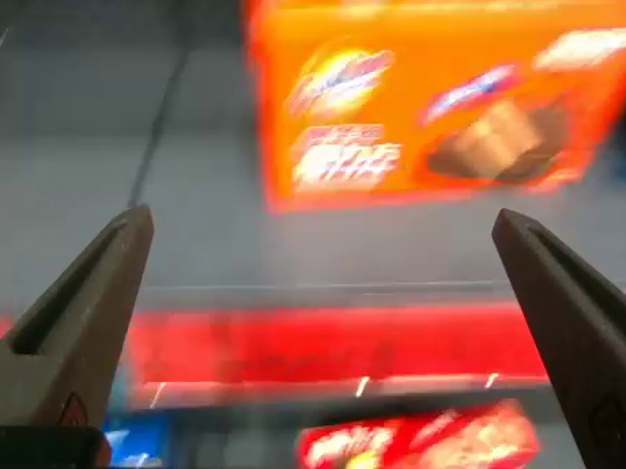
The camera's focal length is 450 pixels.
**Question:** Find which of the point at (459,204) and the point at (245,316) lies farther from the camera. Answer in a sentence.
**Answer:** Between the point at (459,204) and the point at (245,316), the greater distance from the camera belongs to the point at (459,204).

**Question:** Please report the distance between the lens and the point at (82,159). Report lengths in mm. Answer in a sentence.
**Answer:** The depth of the point at (82,159) is 281 millimetres.

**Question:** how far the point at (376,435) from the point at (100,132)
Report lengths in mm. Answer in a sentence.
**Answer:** The 3D distance between the point at (376,435) and the point at (100,132) comes to 409 millimetres.

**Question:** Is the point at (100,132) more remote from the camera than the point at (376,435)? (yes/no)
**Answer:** no

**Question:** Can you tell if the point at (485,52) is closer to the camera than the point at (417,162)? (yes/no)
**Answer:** yes

